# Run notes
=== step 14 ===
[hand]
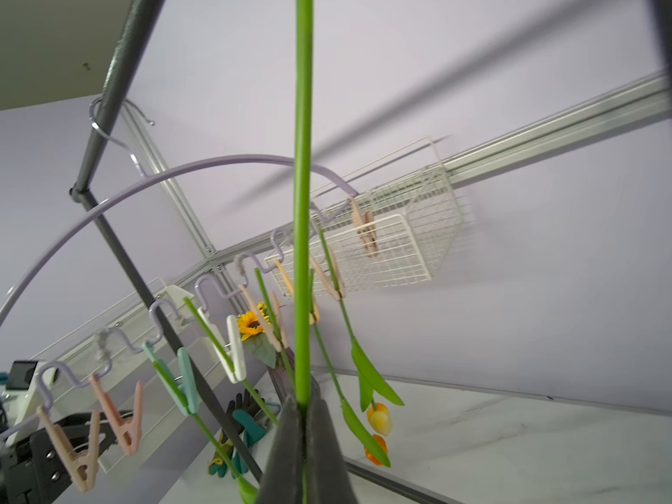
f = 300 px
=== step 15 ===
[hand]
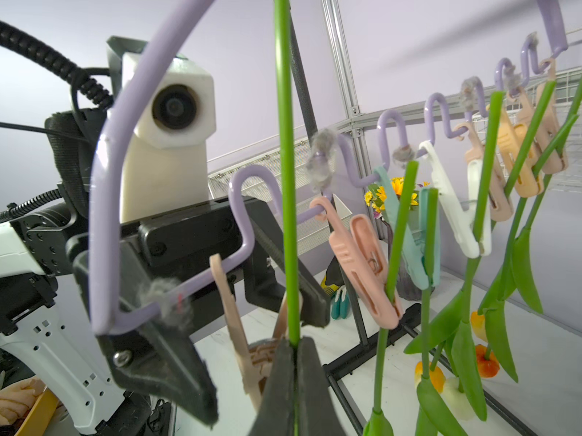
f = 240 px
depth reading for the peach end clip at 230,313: 101 millimetres
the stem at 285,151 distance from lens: 72 millimetres
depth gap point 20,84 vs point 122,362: 410 millimetres
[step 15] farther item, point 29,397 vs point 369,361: Point 29,397
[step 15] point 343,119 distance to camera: 768 millimetres
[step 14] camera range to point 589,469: 423 millimetres
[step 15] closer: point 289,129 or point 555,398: Point 289,129
